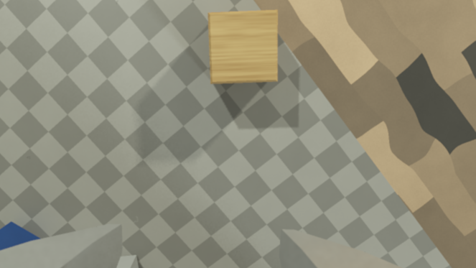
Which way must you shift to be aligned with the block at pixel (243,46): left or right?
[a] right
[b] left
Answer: a
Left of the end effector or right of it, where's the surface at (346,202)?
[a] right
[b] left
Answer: a
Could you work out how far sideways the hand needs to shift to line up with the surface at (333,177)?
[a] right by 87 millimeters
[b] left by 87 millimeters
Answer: a
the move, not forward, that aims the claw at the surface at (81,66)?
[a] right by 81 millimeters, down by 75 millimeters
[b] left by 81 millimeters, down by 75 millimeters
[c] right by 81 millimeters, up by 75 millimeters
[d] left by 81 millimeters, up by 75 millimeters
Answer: d
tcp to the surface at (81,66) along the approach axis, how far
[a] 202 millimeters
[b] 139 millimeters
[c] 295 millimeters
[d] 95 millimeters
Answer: d
